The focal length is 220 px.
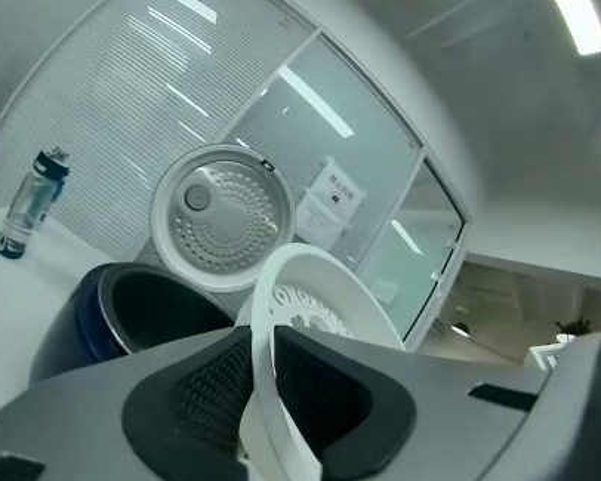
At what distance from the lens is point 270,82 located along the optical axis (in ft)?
3.04

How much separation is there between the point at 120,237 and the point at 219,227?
804mm

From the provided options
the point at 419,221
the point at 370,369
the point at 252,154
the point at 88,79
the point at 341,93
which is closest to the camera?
the point at 370,369

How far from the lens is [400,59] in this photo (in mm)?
1216

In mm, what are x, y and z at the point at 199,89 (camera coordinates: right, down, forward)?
(-436, -676, 801)

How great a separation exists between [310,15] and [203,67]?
2.330 ft

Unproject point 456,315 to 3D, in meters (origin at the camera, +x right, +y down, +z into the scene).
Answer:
(3.279, 1.608, 4.320)

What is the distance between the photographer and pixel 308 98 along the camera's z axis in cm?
103.0

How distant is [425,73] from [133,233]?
6.945ft

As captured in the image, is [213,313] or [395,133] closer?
[213,313]

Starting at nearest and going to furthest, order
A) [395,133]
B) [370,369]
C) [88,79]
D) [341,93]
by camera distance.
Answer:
[370,369] < [88,79] < [341,93] < [395,133]

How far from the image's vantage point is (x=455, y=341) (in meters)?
4.37

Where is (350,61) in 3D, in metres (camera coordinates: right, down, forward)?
(0.329, -1.025, 1.082)

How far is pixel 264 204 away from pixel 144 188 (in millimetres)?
761

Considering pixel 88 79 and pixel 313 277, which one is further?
pixel 88 79

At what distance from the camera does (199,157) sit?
11.30 inches

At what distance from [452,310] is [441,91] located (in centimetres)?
429.1

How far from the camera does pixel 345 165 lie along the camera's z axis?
3.914 feet

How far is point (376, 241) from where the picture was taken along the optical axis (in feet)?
4.51

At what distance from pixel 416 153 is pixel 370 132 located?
41.8 centimetres

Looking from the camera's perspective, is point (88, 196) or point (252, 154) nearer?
point (252, 154)

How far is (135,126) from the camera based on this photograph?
2.370 feet

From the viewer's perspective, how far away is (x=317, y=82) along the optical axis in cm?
103.0
